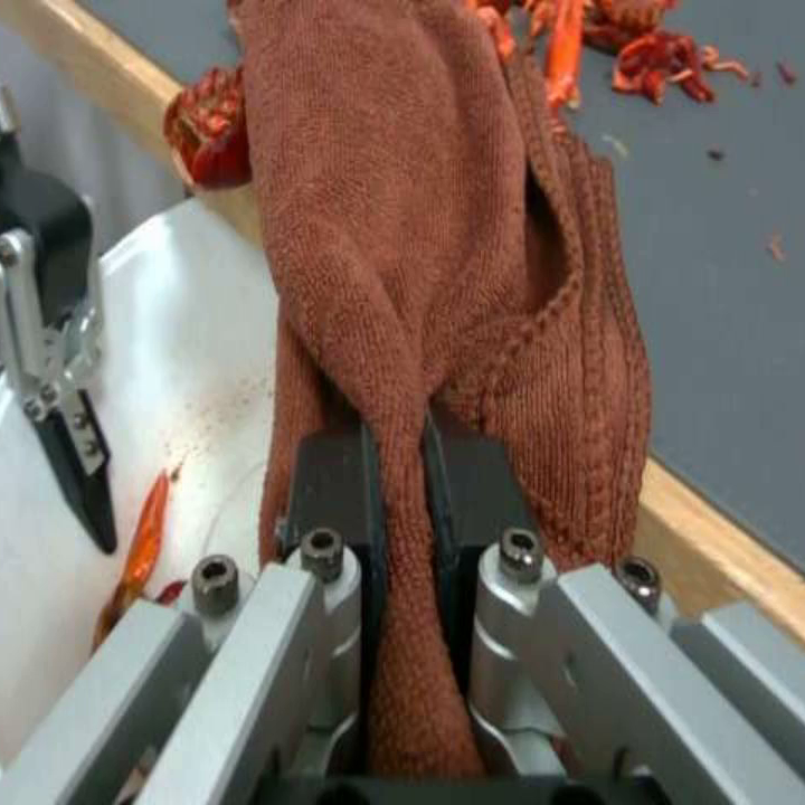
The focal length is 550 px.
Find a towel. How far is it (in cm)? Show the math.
Location: (433, 212)
Edges: (276, 392), (649, 373)
Size in pixels = √((649 - 276)² + (392 - 373)²) = 373 px
Actual size ≈ 10.0 cm
Depth = focal length × actual size / size in pixels = 550 × 10.0 / 373 = 14.7 cm
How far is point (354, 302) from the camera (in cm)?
12.3
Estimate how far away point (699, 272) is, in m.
0.186
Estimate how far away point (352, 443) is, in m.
0.111
